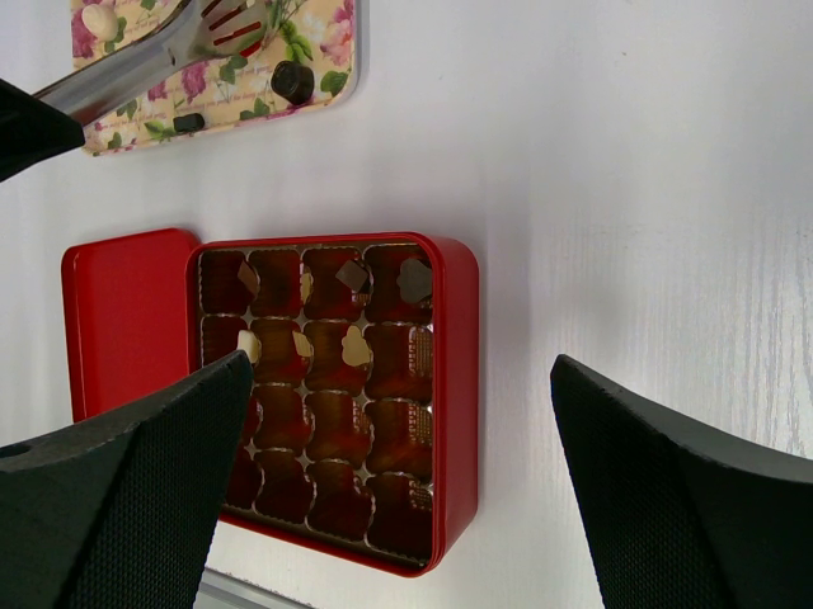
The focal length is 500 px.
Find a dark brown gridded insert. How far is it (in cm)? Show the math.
Position in the image: (334, 462)
Edge pixels: (315, 244), (315, 538)
Size in pixels = 538 − 244 = 294 px
Actual size ≈ 17.5 cm
Distance = focal length × actual size / size in pixels = 500 × 17.5 / 294 = 29.8 cm
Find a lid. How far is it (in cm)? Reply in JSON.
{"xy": [125, 282], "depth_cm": 44.6}
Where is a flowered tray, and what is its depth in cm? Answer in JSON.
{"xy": [311, 32], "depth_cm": 33.6}
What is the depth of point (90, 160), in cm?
45.9
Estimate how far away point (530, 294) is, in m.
0.282
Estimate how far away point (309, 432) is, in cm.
32.7
